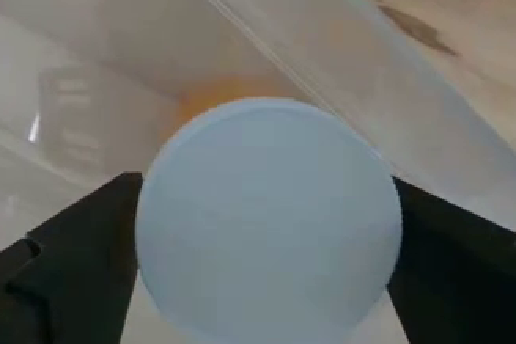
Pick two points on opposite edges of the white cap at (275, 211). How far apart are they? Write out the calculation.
Real size ≈ 4.1 cm
Edge pixels: (209, 337), (327, 113)
Size in pixels = √((327 - 209)² + (337 - 113)²) = 253 px
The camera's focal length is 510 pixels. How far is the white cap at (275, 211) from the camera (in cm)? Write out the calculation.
Distance = focal length × real size / size in pixels = 510 × 4.1 / 253 = 8.3 cm
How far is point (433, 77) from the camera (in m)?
0.15
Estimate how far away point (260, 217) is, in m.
0.08
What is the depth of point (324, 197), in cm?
8.2
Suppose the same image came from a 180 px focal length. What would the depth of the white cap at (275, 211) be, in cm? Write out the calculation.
Distance = focal length × real size / size in pixels = 180 × 4.1 / 253 = 2.9 cm
